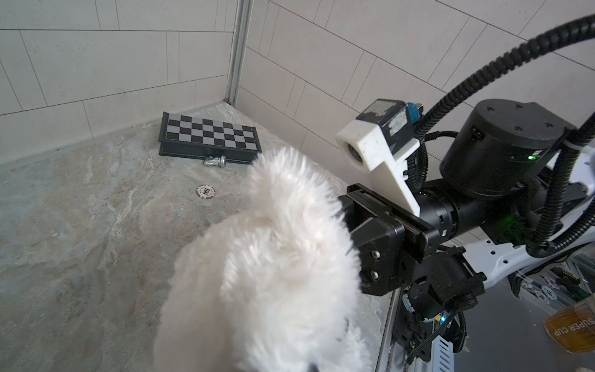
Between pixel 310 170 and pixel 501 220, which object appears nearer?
pixel 310 170

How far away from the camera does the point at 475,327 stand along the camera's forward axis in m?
0.52

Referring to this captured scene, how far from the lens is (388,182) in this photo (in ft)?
0.64

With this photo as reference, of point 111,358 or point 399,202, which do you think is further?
point 111,358

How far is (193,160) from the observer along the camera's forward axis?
0.58 meters

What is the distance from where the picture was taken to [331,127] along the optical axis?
0.78 meters

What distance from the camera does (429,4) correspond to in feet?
1.85

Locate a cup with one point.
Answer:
(576, 333)

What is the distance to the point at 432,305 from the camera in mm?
451

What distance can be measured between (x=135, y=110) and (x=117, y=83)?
7.4 cm

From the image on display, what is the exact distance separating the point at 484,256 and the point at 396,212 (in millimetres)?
297

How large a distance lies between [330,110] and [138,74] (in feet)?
1.71

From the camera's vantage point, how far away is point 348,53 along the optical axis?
0.67 m

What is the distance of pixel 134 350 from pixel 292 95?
2.360 feet

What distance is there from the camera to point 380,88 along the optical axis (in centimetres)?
67.1

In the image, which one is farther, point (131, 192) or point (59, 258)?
point (131, 192)

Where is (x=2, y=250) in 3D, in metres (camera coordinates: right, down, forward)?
(-0.430, 0.086, 0.312)

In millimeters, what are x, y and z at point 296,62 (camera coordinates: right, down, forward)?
(-8, -349, 744)
